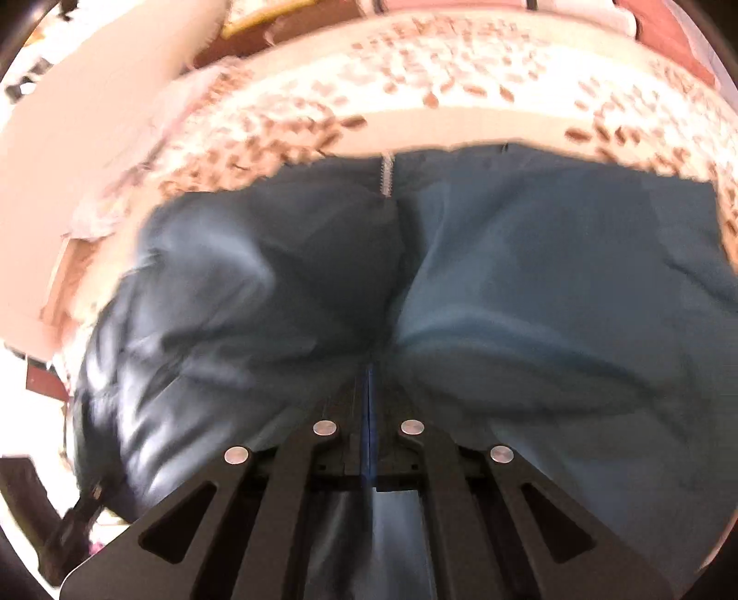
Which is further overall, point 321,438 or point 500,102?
point 500,102

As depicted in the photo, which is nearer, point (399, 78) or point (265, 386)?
point (265, 386)

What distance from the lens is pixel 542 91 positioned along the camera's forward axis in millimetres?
213

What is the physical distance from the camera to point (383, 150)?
0.24 metres

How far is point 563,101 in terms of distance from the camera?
20.1 cm

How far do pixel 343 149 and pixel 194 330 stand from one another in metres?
0.22

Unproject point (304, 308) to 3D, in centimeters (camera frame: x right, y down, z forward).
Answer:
(-3.1, 0.2, 14.0)

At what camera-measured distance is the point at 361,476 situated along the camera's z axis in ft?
0.21

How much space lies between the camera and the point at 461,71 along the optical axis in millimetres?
259

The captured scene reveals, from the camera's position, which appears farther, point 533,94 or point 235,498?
point 533,94

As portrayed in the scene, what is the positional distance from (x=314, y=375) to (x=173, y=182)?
0.46 meters

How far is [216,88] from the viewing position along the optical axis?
0.55 metres

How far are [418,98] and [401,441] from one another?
332 mm

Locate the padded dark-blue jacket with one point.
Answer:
[530,276]

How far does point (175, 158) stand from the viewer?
16.72 inches

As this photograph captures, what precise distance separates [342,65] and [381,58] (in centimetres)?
6.7

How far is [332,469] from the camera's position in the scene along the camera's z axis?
66 millimetres

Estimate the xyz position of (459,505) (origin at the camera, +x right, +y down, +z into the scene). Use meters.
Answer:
(0.020, 0.044, 0.048)
